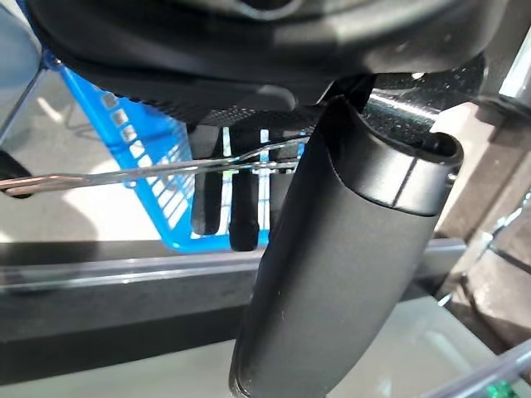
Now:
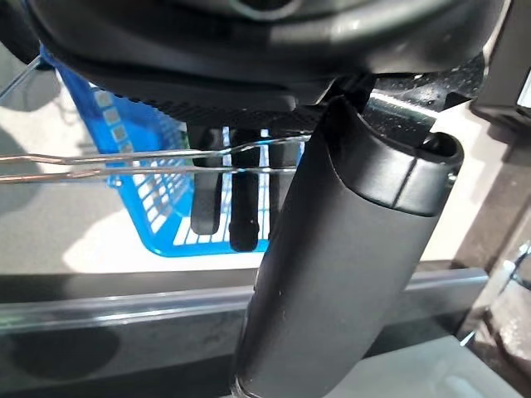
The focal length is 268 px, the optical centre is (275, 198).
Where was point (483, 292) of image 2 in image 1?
[461, 259]
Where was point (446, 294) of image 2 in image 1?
[428, 260]
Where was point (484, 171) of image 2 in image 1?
[471, 150]
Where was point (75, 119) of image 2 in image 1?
hidden
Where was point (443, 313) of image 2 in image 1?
[424, 276]
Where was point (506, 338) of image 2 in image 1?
[479, 299]
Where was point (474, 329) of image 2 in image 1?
[452, 291]
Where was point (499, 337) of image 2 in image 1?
[472, 298]
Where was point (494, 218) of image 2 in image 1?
[477, 194]
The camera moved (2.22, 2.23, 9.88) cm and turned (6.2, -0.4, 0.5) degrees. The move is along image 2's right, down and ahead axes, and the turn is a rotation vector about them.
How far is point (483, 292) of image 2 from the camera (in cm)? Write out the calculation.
In image 1: (461, 259)
Lens distortion: small
Corrected for the turn = (461, 259) rotated by (-6.2, 0.4, -0.5) degrees = (470, 289)
Parallax in x = 470 − 483 = -13 px
Pixels from centre = 470 − 275 = 195 px
Depth = (focal length × move right − pixels from centre × move ahead) / parallax = (268 × 2.22 − 195 × 9.88) / (-13) = (594.96 − 1926.6) / (-13) = -1331.64 / (-13) = 102.4 cm
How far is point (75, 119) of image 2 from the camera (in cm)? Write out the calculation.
In image 1: hidden, so can't triangulate
Estimated depth ≈ 48.5 cm
